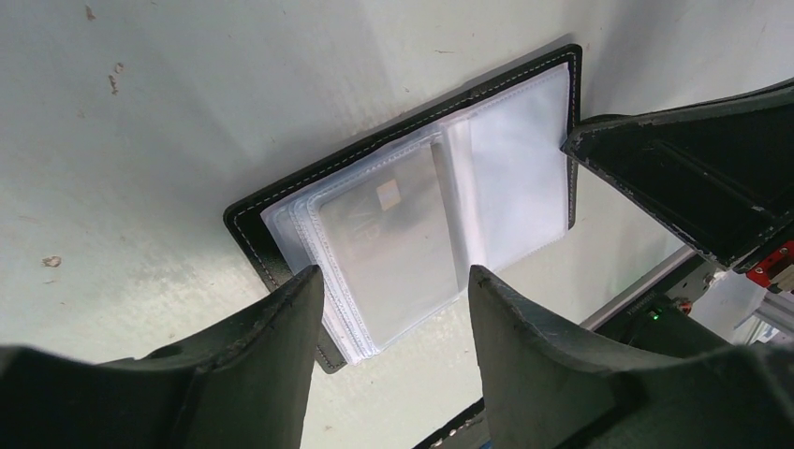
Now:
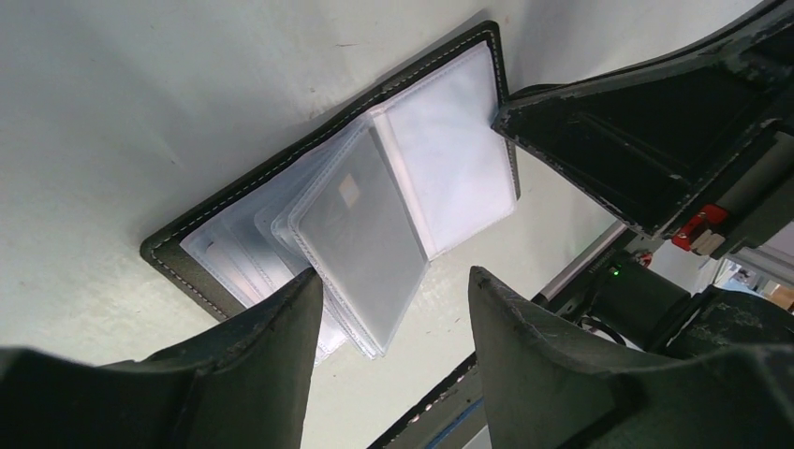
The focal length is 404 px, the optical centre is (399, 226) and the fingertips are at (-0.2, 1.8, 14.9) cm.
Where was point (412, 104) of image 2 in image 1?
[493, 114]
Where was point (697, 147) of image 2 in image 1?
[782, 181]
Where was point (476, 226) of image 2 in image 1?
[529, 247]
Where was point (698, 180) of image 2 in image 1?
[785, 213]
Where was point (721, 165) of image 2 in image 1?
out of view
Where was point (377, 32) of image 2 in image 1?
[473, 42]
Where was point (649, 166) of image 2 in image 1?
[729, 197]
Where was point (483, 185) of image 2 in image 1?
[539, 207]
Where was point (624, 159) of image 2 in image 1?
[699, 189]
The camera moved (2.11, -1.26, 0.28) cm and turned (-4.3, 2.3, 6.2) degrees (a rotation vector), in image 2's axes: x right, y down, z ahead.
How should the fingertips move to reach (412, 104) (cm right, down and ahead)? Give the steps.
Match in image 1: (493, 114)
Lens distortion: small
Without the rotation = (493, 114) rotated by (4.3, -2.3, -6.2) degrees = (464, 73)
Disparity in x = 464 - 412 = 52 px
Pixels from centre = 464 - 399 = 65 px
Depth = (focal length × move right - pixels from centre × move ahead) / disparity = (404 × 2.11 - 65 × 0.28) / 52 = (852.44 - 18.2) / 52 = 834.24 / 52 = 16.0 cm
Right of the camera = (x - centre x) × depth / focal length = (412 - 399) × 16.0 / 404 = 0.5 cm
Down from the camera = (y - centre y) × depth / focal length = (104 - 226) × 16.0 / 404 = -4.8 cm
Offset = (right, down, depth) - fingertips = (0.5, -4.8, 16.0) - (-0.2, 1.8, 14.9) = (0.7, -6.6, 1.1) cm
Between the fingers? no
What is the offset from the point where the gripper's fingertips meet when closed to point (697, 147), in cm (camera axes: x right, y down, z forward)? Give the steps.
Match in image 1: (782, 181)
Lens distortion: small
Without the rotation = (782, 181) rotated by (4.3, -2.3, -6.2) degrees = (749, 113)
Disparity in x = 749 - 697 = 52 px
Pixels from centre = 749 - 399 = 350 px
Depth = (focal length × move right - pixels from centre × move ahead) / disparity = (404 × 2.11 - 350 × 0.28) / 52 = (852.44 - 98) / 52 = 754.44 / 52 = 14.5 cm
Right of the camera = (x - centre x) × depth / focal length = (697 - 399) × 14.5 / 404 = 10.7 cm
Down from the camera = (y - centre y) × depth / focal length = (147 - 226) × 14.5 / 404 = -2.8 cm
Offset = (right, down, depth) - fingertips = (10.7, -2.8, 14.5) - (-0.2, 1.8, 14.9) = (10.9, -4.6, -0.4) cm
Between the fingers? no
